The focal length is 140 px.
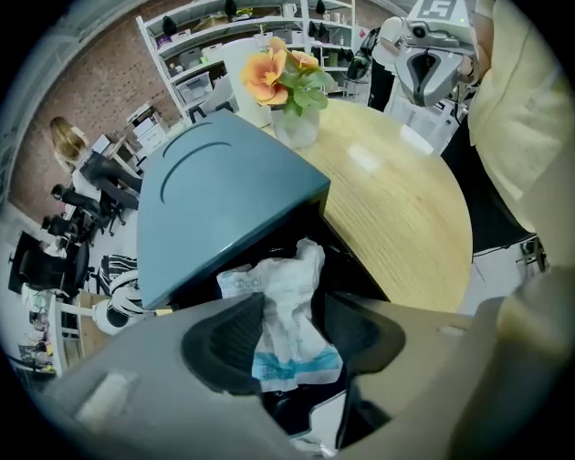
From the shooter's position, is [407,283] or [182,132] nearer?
[407,283]

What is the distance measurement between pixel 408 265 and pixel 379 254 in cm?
3.6

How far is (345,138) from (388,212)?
0.159m

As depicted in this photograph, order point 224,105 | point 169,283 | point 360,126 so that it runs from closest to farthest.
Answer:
1. point 169,283
2. point 360,126
3. point 224,105

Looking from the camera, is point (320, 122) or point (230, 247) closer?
point (230, 247)

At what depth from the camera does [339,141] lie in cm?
20.4

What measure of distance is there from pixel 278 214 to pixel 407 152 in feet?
0.914

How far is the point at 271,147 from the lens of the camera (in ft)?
0.333

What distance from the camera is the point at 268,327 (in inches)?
3.63

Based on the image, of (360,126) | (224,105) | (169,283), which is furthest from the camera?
(224,105)

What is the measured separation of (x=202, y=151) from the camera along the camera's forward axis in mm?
116

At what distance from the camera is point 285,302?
0.301ft

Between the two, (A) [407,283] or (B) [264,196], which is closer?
(B) [264,196]

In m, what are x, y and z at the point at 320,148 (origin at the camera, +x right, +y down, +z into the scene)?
(0.054, -0.133, 0.200)

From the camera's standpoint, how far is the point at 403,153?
0.179 m

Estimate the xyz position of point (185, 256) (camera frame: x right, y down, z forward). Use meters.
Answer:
(-0.058, 0.016, 0.068)

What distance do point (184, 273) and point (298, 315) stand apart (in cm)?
7.7

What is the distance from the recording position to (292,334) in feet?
0.283

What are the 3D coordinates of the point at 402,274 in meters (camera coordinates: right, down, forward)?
(0.115, 0.046, 0.112)

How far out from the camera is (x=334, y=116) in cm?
24.8

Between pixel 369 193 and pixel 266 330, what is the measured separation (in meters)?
0.183

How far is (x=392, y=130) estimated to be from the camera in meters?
0.212

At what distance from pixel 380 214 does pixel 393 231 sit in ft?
0.083
